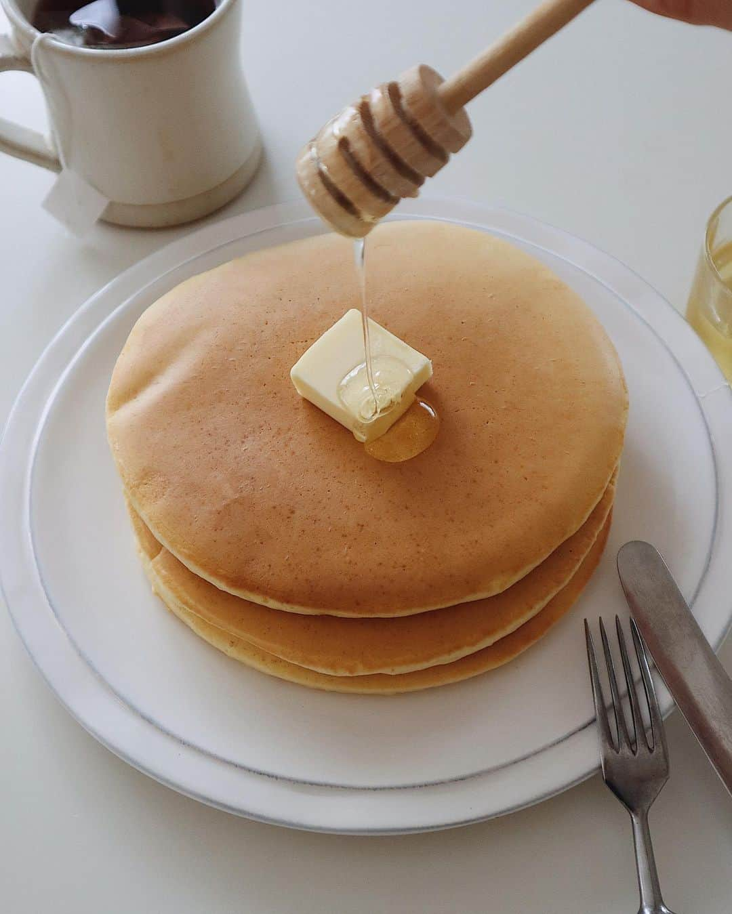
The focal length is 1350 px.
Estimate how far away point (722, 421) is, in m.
0.425
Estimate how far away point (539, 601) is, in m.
0.387
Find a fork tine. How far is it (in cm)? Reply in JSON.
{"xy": [648, 691], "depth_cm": 37.3}
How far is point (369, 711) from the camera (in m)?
0.384
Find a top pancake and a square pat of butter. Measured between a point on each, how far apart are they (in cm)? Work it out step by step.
Top pancake: at (315, 474), depth: about 38.9 cm
Square pat of butter: at (350, 381), depth: about 39.7 cm
Gap in the image plane: about 2.9 cm
Depth gap = 39.7 - 38.9 = 0.8 cm
Distance = sqrt(gap in the image plane^2 + depth gap^2) = sqrt(2.9^2 + 0.8^2) = 3.0 cm
